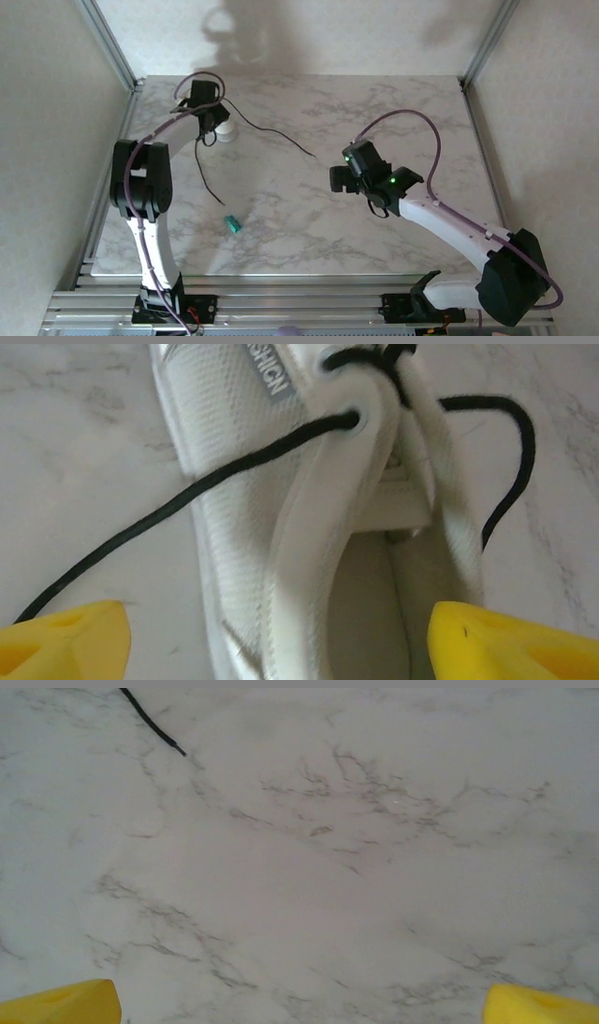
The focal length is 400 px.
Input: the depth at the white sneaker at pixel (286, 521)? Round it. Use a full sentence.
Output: As far as I can tell, the white sneaker at pixel (286, 521) is 10 centimetres from the camera.
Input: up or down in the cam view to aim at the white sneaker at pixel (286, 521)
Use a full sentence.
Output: As shown by the wrist cam, the gripper reaches the white sneaker at pixel (286, 521) in aim by moving up.
